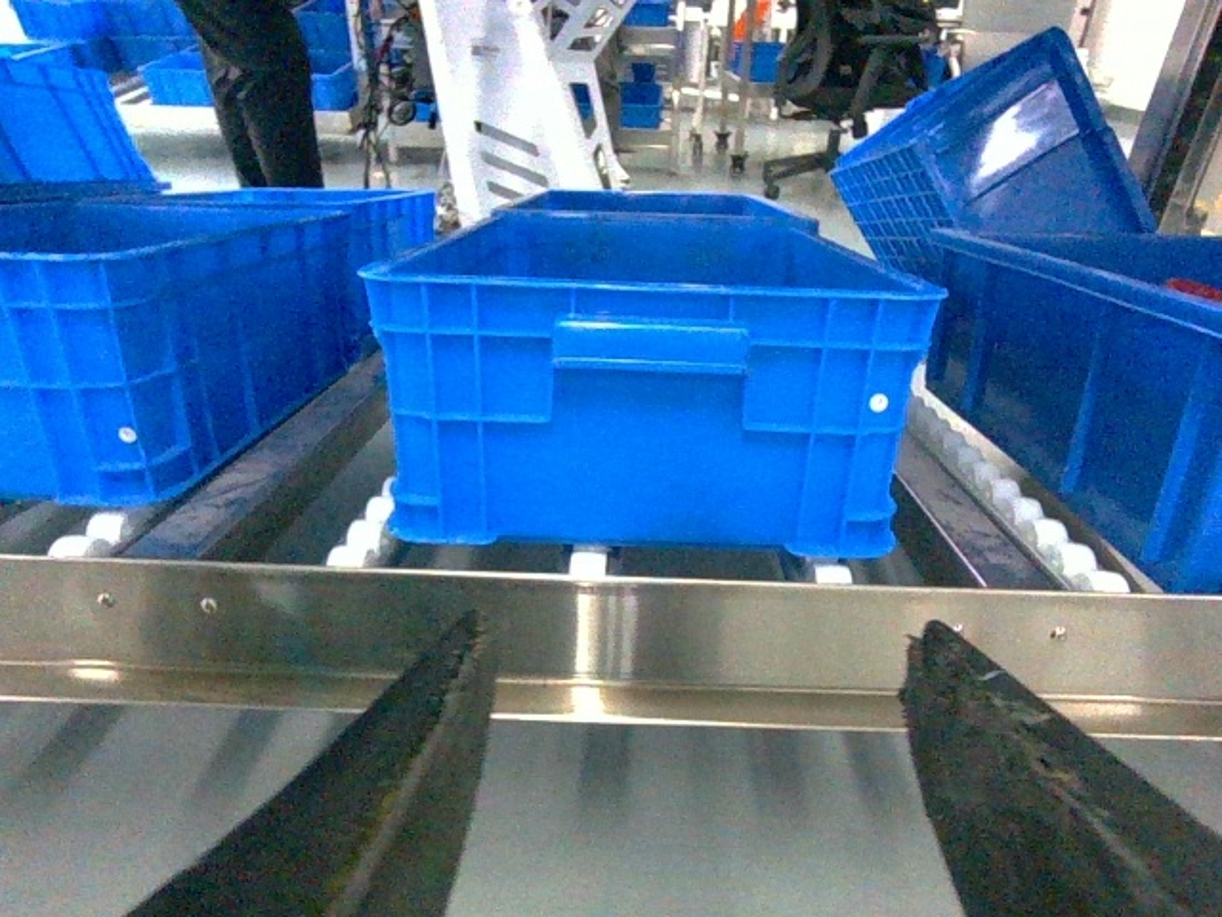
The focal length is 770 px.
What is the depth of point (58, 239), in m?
0.791
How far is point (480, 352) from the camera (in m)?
0.417
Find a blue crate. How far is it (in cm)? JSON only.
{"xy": [640, 383], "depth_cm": 42.1}
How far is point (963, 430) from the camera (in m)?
0.799
